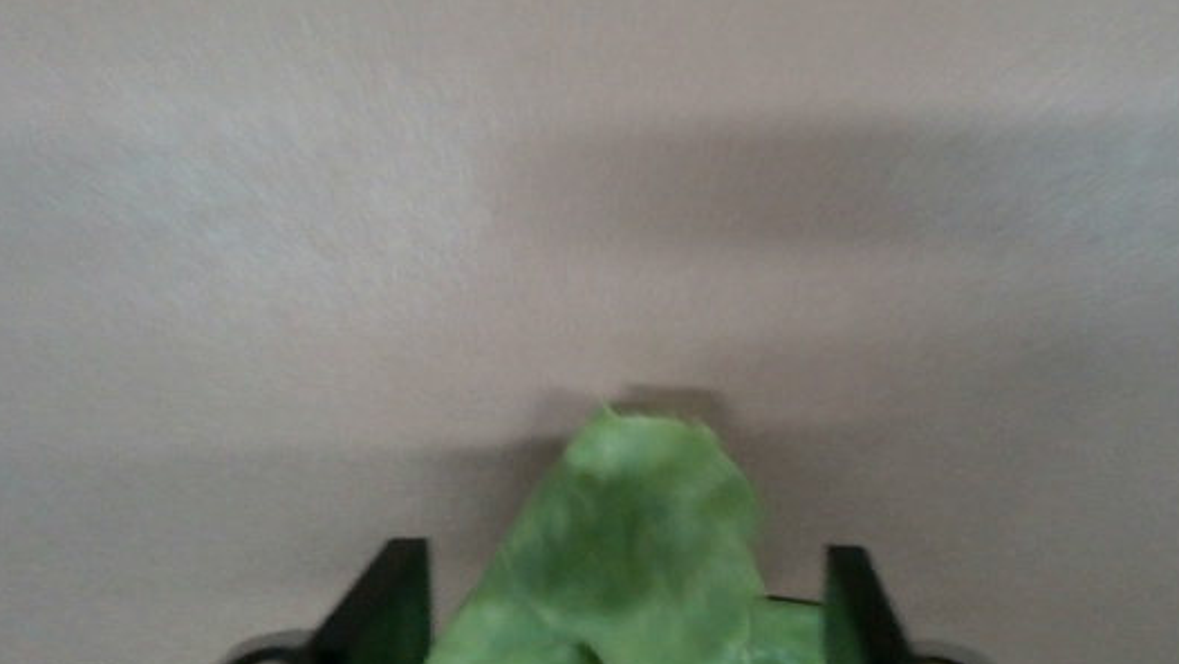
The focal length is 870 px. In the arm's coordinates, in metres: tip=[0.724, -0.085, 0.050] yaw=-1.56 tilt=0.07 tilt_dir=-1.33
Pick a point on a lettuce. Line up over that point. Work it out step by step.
Lettuce: pixel (630, 602)
Spot straight below the gripper: (626, 569)
Error right in the picture ≈ 0.001 m
Error up in the picture ≈ -0.007 m
Picture right, in the arm's axes = (cos(yaw), sin(yaw)) = (cos(-1.56), sin(-1.56)) = (0.011, -1.000)
Picture up, in the arm's axes = (-sin(yaw), cos(yaw)) = (1.000, 0.011)
Move = error right * picture right + error up * picture up = 0.001 * (0.011, -1.000) + (-0.007) * (1.000, 0.011) = (-0.007, -0.001) m
Target = tip + move = (0.724, -0.085) + (-0.007, -0.001) = (0.717, -0.086) m
Length of the move = sqrt((-0.007)^2 + (-0.001)^2) = 0.007 m
Lined up before the move (within 0.02 m)? 0.007 < 0.02, so yes
